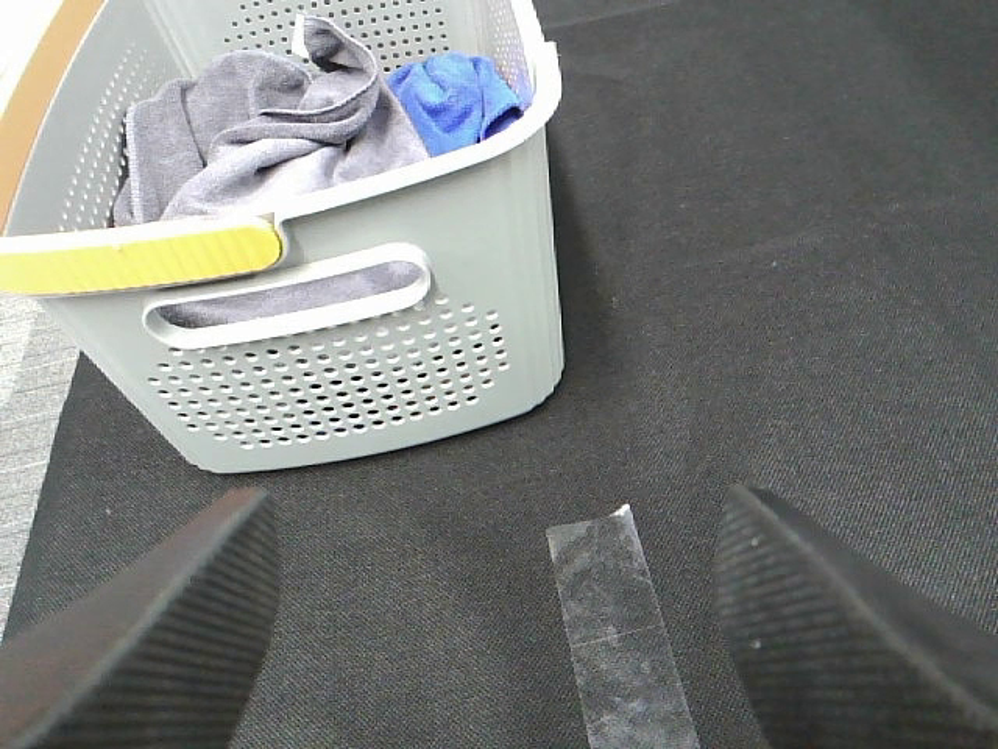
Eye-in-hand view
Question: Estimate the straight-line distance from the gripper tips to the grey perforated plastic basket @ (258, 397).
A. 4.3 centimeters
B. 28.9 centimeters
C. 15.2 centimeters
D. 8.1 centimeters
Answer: B

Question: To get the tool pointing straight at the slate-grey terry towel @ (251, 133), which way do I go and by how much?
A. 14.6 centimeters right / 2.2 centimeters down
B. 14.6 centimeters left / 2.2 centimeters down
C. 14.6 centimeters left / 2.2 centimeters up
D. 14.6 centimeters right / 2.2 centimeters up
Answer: C

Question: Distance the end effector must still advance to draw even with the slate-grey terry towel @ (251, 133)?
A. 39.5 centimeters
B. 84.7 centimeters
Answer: A

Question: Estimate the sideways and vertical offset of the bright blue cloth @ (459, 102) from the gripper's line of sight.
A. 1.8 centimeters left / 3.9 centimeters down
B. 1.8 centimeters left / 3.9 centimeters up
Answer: B

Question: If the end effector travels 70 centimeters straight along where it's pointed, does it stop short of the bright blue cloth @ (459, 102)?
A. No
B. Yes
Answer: A

